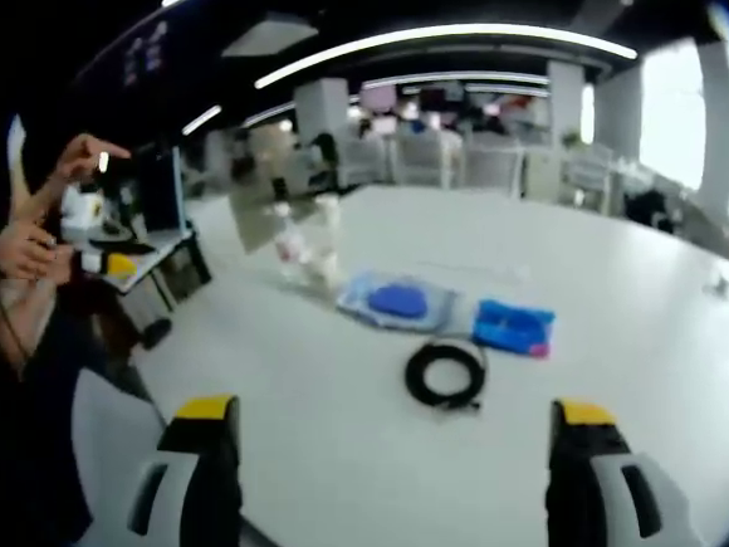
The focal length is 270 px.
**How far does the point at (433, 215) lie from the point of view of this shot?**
Estimated at 0.829 m.

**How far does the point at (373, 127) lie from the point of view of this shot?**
Estimated at 3.052 m.

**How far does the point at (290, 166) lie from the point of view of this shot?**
Estimated at 4.943 m.

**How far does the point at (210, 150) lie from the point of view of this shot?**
Estimated at 4.630 m.

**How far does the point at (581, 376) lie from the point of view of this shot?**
Estimated at 0.267 m.

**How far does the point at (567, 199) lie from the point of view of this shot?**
Estimated at 2.296 m.

